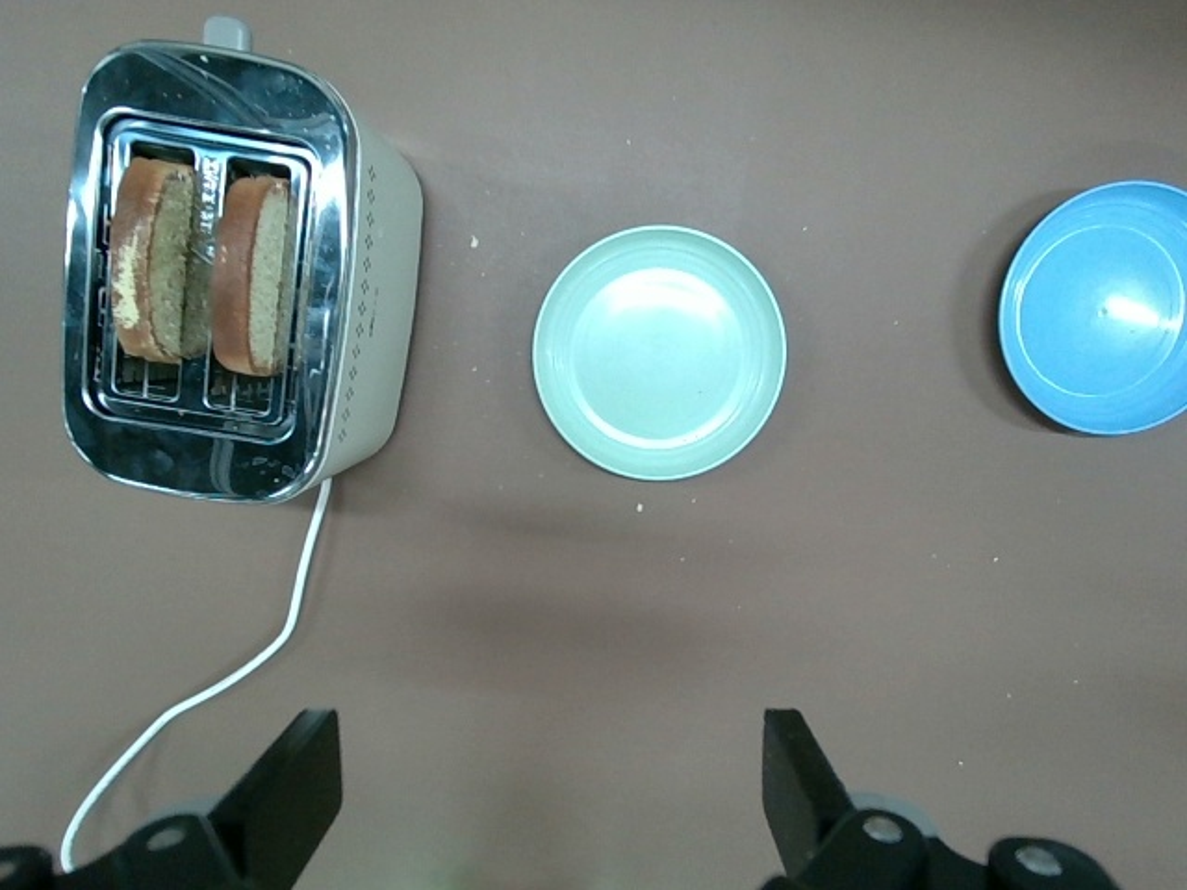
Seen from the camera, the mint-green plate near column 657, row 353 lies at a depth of 582 millimeters.
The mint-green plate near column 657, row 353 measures 201 millimeters across.
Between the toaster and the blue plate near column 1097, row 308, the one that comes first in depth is the toaster.
